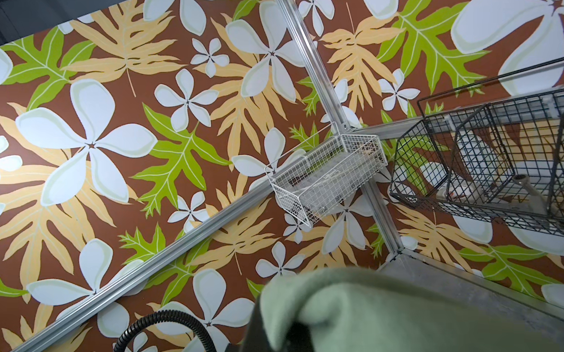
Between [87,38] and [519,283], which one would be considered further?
[519,283]

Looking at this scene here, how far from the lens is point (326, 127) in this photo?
0.758m

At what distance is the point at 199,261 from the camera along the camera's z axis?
24.71 inches

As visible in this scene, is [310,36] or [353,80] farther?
[310,36]

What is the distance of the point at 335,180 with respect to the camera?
593 millimetres

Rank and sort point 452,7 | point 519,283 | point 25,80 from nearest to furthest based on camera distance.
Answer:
point 452,7 → point 25,80 → point 519,283

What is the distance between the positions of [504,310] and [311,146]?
543 millimetres

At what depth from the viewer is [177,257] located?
23.88 inches

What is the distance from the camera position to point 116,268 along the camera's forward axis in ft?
1.815

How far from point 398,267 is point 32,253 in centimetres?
92.9

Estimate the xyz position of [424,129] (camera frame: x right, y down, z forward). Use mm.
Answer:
(292, -90, 508)

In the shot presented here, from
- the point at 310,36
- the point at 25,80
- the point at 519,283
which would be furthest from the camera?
the point at 310,36

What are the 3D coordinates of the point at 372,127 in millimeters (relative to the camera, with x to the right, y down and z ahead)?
(236, -120, 646)

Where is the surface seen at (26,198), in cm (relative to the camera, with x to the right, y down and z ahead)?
(-53.6, 4.4, 48.5)

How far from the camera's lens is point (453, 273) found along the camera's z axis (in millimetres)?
659

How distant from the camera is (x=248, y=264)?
2.232ft

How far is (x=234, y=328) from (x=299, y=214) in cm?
36.0

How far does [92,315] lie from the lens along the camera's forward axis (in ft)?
1.735

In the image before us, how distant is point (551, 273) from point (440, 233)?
0.206 m

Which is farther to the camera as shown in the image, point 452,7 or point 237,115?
point 237,115

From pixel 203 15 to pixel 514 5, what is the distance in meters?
0.605

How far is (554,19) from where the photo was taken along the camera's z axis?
0.307 m

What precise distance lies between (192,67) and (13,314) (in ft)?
2.079
